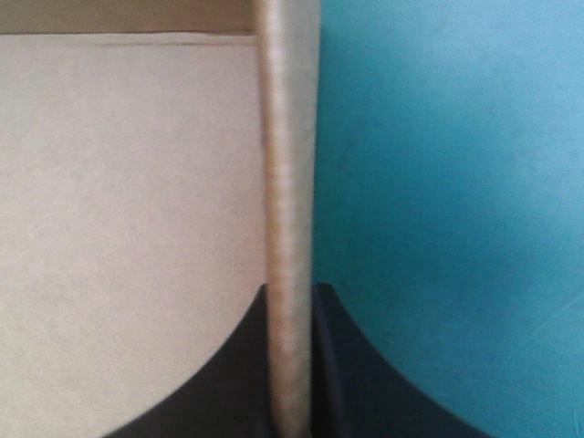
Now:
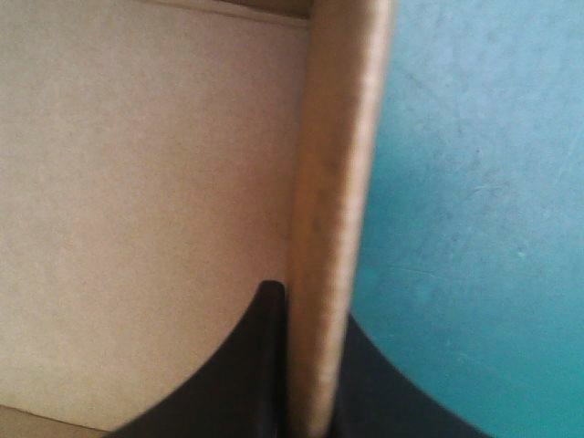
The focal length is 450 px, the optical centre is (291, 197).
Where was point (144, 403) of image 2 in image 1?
out of view
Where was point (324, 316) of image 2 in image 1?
moved
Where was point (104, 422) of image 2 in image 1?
out of view
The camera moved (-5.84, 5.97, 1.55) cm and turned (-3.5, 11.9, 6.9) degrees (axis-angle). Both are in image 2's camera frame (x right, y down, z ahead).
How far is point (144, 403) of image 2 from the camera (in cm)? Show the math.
Match in image 1: out of view, so can't triangulate
Estimated depth ~ 19.3 cm
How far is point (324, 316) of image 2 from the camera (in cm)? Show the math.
Match in image 1: it moved, so can't triangulate
Estimated depth ~ 7.9 cm
